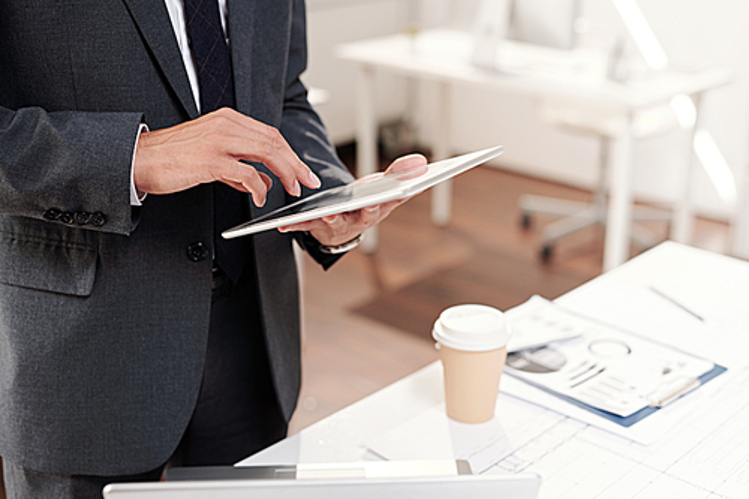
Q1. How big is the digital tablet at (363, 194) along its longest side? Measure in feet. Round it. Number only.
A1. 1

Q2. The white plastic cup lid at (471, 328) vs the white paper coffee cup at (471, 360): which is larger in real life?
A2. white paper coffee cup

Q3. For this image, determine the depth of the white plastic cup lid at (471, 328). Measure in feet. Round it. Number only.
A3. 4

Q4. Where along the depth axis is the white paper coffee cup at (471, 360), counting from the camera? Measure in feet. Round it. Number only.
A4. 4

